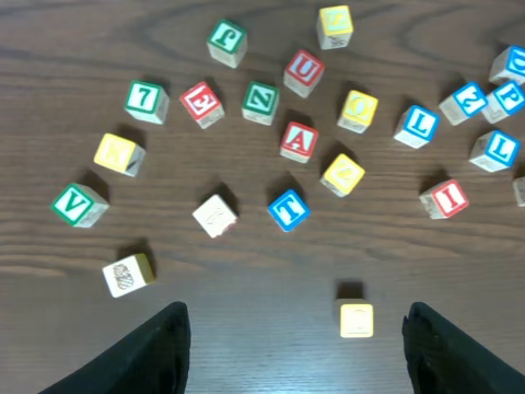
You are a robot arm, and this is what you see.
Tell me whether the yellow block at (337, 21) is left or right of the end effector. Right
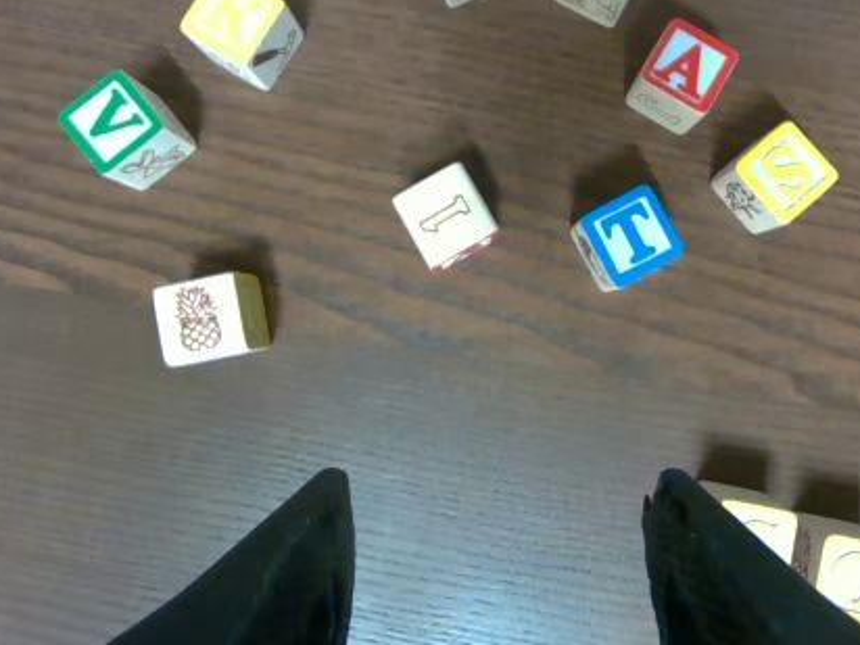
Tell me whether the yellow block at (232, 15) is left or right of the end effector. Left
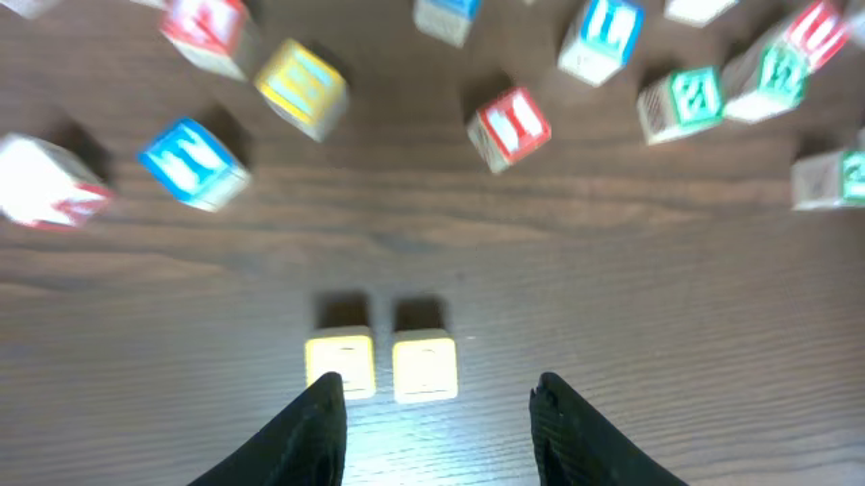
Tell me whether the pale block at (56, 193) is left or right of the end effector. Left
